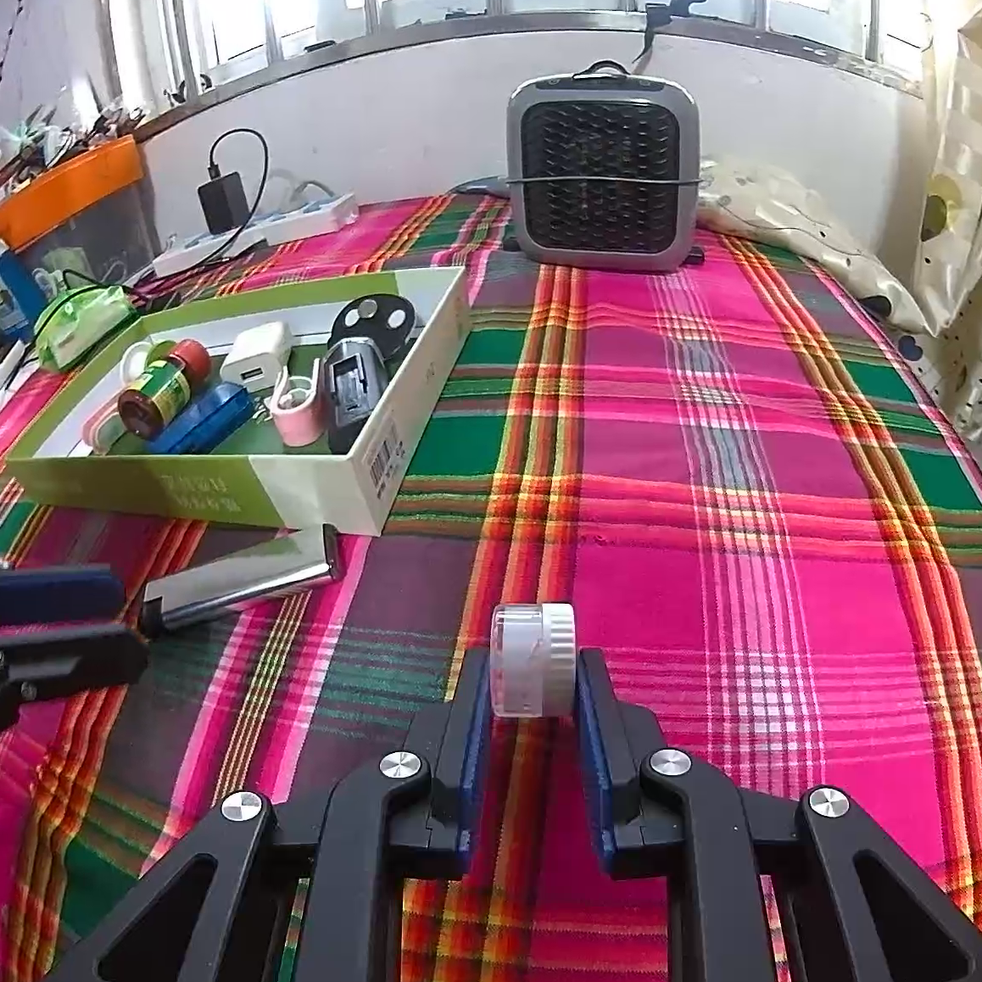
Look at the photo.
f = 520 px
Query: The small white jar located at (534, 660) and the silver metallic bar located at (243, 583): distance in centimeters?
Result: Approx. 10.3 cm
Query: Who's farther from the camera here, the silver metallic bar or the small white jar?
Result: The silver metallic bar
Query: What distance is the grey heater from the camera at in centimeters?
Result: Approx. 25.9 cm
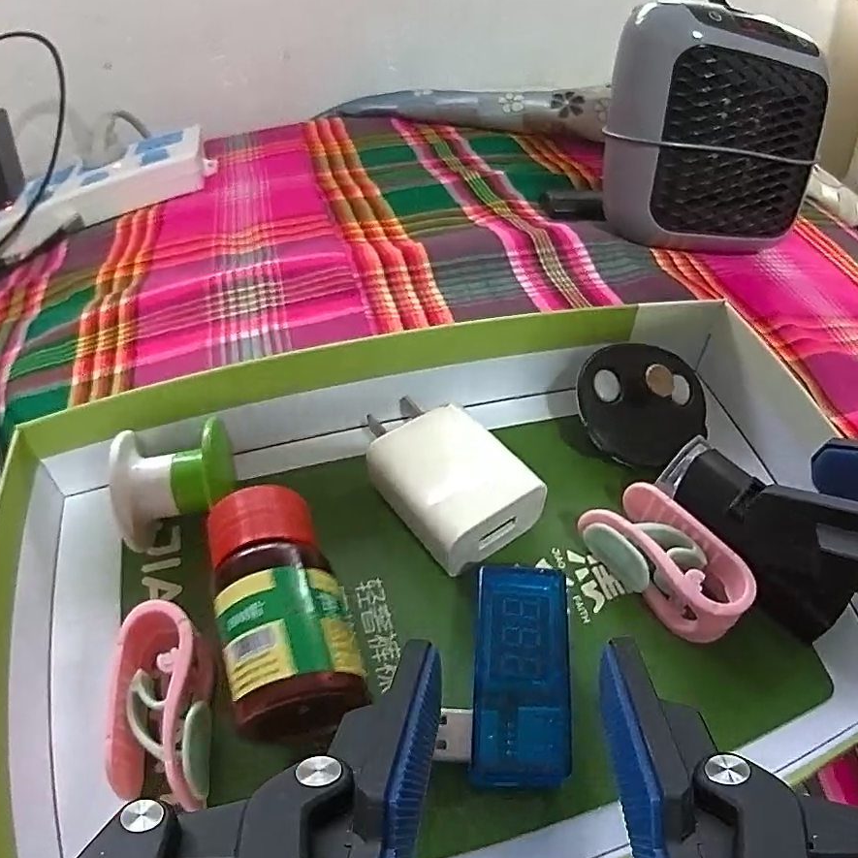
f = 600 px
Query: The power strip located at (41, 211) and the green-and-white spool located at (173, 482): distance in centimeters?
Result: Approx. 28.2 cm
Query: Who's farther from the camera here, the red-capped brown bottle or the green-and-white spool?
Result: The green-and-white spool
Query: What distance is the black round disc from the camera at in centimeters?
Result: Approx. 17.9 cm
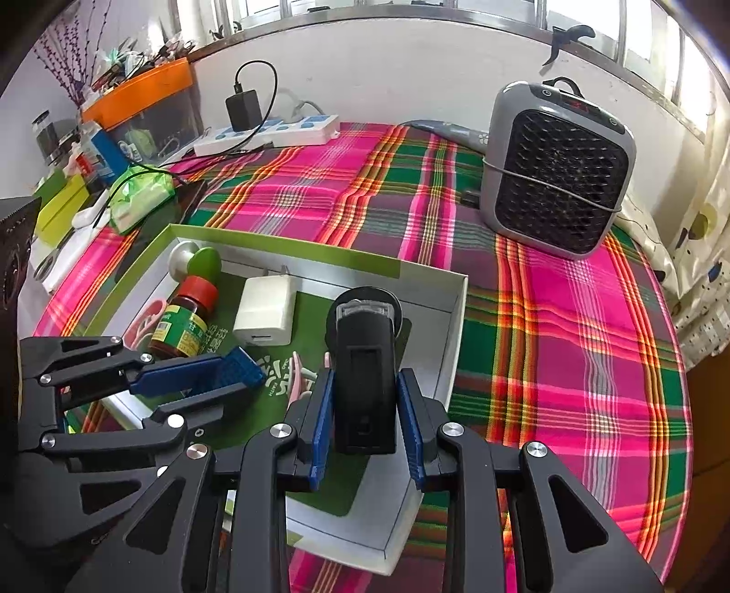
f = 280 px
Query: The grey fan heater located at (557, 169) and the black suction mount located at (365, 365): distance in centimeters?
Result: Approx. 18.0 cm
Query: Who's farther from the camera here, the grey fan heater or the black suction mount?
Result: The grey fan heater
